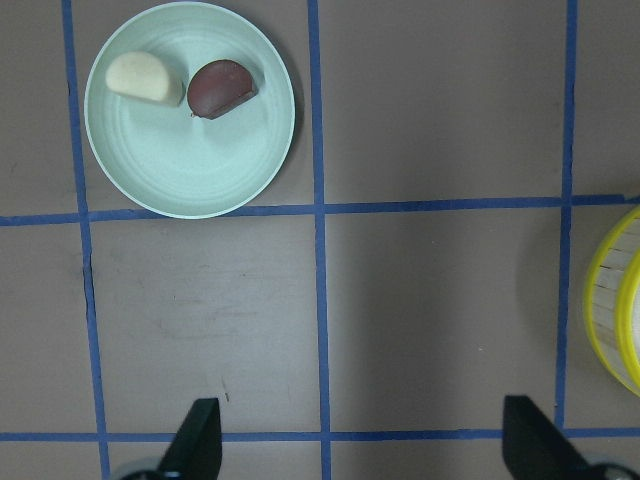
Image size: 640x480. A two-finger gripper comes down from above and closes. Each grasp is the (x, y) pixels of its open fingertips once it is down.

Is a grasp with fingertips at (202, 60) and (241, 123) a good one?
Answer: Yes

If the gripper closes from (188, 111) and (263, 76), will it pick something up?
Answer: Yes

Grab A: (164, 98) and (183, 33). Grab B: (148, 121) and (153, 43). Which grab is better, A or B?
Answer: B

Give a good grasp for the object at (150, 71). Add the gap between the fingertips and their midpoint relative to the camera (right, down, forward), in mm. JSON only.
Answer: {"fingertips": [[147, 115], [157, 48]], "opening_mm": 64, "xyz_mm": [-166, -151, 445]}

